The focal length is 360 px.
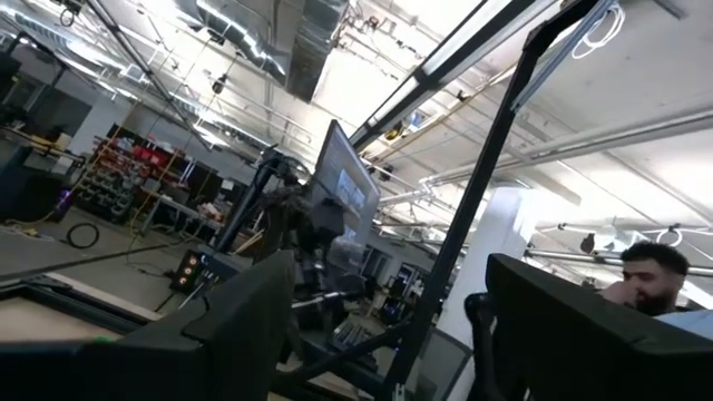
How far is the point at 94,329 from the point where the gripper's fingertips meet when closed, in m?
0.67

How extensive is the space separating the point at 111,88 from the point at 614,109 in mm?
5061

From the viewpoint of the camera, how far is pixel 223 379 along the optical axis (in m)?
0.06

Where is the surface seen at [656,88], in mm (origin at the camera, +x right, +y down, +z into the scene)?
(1701, -660, 2043)

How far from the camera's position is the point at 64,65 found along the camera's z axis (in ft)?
13.28

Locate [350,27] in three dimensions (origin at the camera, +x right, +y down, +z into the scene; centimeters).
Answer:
(-7.3, -138.1, 280.9)

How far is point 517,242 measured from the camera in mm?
3304

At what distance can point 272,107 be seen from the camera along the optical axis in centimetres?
464.2

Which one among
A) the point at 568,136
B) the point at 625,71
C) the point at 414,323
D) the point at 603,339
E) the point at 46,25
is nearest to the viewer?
the point at 603,339

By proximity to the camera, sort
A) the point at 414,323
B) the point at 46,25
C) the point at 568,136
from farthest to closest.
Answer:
the point at 46,25
the point at 568,136
the point at 414,323

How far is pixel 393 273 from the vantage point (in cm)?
448.7

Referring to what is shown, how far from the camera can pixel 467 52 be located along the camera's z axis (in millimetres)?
1945

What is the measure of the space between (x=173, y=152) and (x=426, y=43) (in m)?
3.18

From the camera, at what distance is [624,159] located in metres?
2.71

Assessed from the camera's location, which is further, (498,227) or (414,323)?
(498,227)

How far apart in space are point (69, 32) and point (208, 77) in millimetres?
1609

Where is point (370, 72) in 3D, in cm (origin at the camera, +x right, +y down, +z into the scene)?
(9.3, -113.5, 312.4)

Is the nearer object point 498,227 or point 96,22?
point 498,227

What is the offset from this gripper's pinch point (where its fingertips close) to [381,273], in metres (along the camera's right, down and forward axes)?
(0.262, 0.849, 4.397)

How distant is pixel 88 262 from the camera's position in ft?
8.77

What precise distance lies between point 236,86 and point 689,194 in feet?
15.10

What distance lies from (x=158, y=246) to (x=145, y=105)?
5.916ft

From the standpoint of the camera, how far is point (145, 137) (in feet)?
13.79

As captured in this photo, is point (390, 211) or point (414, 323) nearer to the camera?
point (414, 323)

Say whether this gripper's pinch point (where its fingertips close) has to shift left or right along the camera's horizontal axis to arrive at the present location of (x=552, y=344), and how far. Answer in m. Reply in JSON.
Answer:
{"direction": "right", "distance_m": 0.032}

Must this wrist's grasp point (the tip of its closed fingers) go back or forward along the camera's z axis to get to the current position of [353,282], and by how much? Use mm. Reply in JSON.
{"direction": "forward", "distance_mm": 472}

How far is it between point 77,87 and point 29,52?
0.51 m
